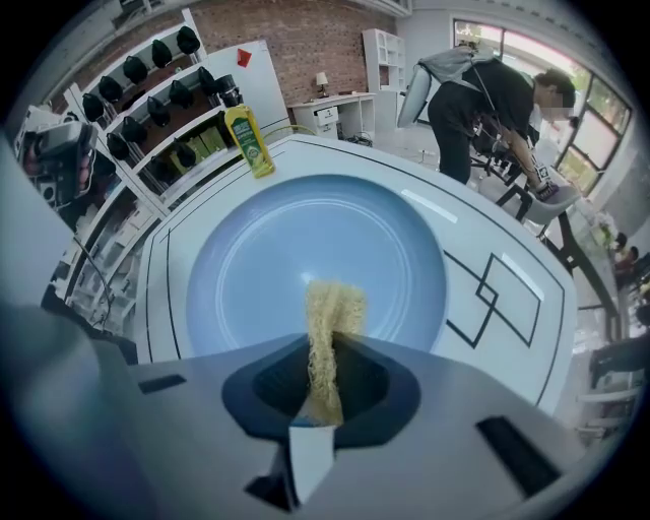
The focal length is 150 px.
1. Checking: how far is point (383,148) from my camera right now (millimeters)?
About 1839 millimeters
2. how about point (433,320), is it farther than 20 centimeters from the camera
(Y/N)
N
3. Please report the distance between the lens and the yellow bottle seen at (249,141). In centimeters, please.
About 22.5 centimeters
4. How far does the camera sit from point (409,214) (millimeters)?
About 134 millimeters
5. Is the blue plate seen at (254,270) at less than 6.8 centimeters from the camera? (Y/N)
N
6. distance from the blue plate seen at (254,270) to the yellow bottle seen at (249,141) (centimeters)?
About 24.2 centimeters
